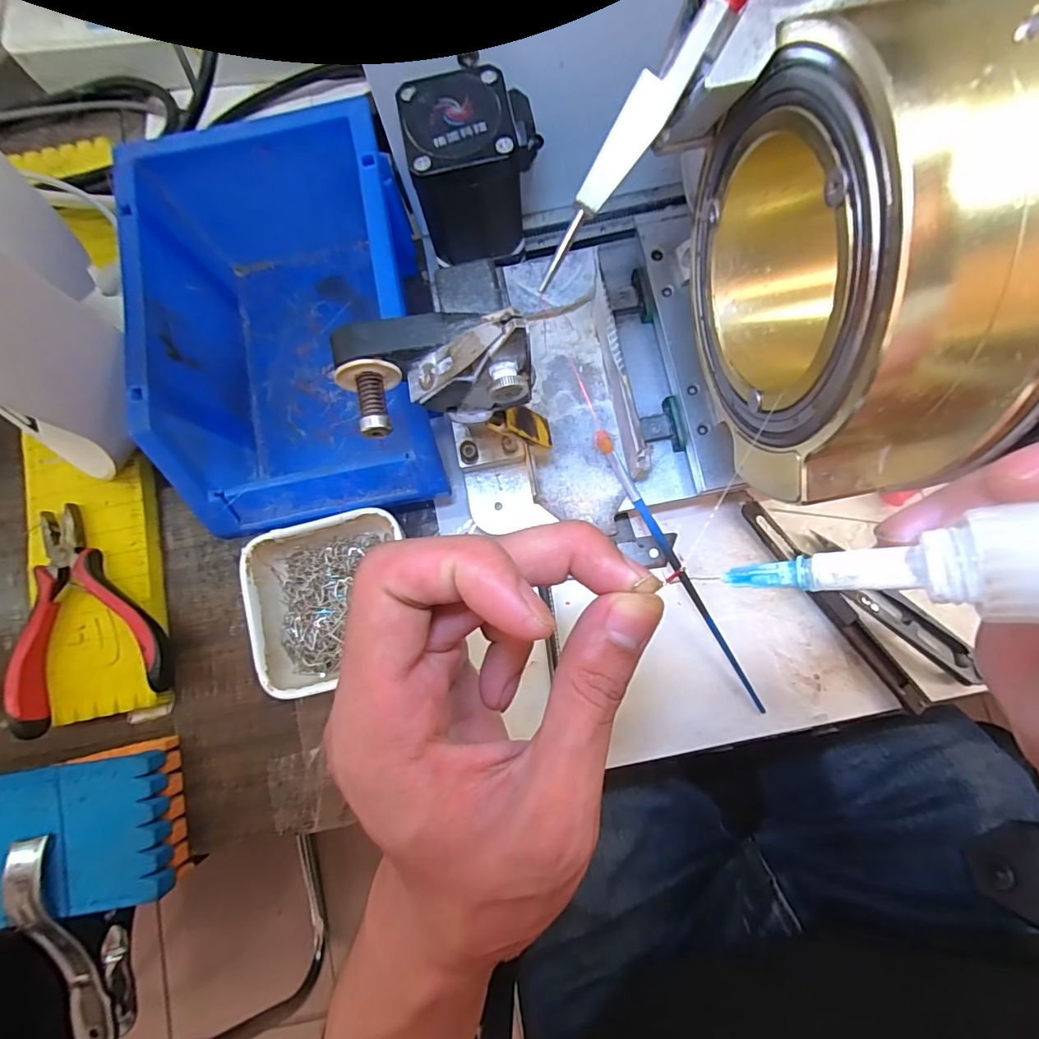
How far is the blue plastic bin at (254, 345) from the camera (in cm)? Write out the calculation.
Edges: (229, 124), (306, 519)
True size ≈ 20.2 cm
Size in pixels = √((306 − 229)² + (519 − 124)²) = 402 px
Focal length ≈ 490 px
Distance from the camera = focal length × true size ÷ size in pixels = 490 × 20.2 ÷ 402 = 24.6 cm
